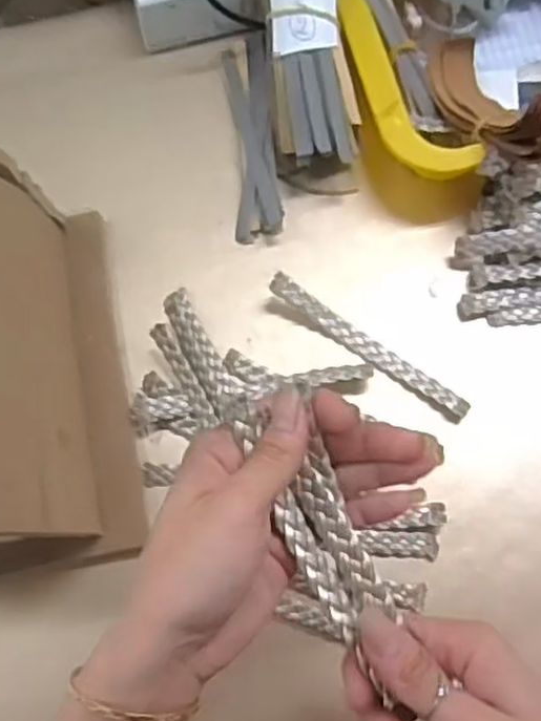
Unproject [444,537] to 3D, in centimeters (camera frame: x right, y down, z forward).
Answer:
(9.8, 10.0, 41.0)

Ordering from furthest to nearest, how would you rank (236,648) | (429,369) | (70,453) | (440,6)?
(440,6), (429,369), (70,453), (236,648)

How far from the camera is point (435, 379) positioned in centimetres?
44.3

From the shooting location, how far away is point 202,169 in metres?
0.491

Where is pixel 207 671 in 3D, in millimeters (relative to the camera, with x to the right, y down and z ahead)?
(-24, 119, 269)

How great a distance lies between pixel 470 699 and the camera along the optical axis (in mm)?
265

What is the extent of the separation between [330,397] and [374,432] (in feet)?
0.073

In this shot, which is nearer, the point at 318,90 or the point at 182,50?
the point at 318,90

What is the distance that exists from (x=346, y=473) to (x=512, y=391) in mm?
182

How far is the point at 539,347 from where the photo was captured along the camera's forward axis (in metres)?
0.453

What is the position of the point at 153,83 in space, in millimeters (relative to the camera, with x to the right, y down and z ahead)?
(-77, -176, 518)

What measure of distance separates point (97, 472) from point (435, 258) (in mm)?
239

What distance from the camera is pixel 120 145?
49.9 cm

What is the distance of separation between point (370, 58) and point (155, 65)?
0.145m

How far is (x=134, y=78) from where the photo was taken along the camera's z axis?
52.1 centimetres

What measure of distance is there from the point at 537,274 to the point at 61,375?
0.278 meters

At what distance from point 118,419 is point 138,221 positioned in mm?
130

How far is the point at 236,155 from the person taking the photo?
0.491m

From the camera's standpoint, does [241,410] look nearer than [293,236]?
Yes

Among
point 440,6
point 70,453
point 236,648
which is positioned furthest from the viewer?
point 440,6

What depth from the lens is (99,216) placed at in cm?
46.9

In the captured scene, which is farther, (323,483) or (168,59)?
(168,59)

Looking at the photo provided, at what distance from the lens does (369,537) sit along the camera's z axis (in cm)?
40.8
